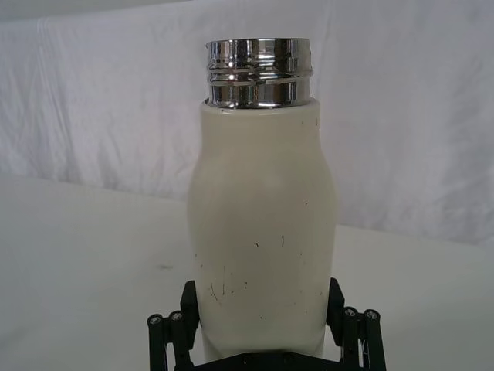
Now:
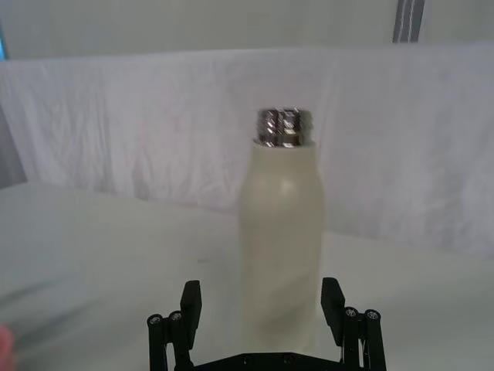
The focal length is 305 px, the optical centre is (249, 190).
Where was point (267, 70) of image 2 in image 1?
[245, 24]
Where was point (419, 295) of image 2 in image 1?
[442, 310]
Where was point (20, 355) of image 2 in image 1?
out of view
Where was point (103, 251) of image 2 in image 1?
[43, 257]
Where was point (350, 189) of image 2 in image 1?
[350, 171]
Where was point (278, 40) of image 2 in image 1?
out of view
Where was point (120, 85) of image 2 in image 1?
[73, 52]
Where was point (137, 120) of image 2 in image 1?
[96, 95]
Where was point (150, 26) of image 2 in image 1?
out of view
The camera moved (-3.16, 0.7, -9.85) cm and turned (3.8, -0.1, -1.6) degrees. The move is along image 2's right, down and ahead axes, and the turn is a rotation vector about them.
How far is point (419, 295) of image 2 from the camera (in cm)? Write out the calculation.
Same point in image 1: (442, 310)
Lens distortion: small
With the camera's turn undone = (442, 310) rotated by (-3.8, 0.1, 1.6) degrees = (445, 340)
Shift in y = 340 − 295 = 45 px
Pixels from centre = 340 − 190 = 150 px
Depth = (focal length × move down − pixels from centre × move ahead) / shift = (305 × 0.7 − 150 × (-9.85)) / 45 = (213.5 − (-1477.5)) / 45 = 1691 / 45 = 37.6 cm
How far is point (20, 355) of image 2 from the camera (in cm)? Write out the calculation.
Same point in image 1: out of view, so can't triangulate
Depth by eye ≈ 28.7 cm
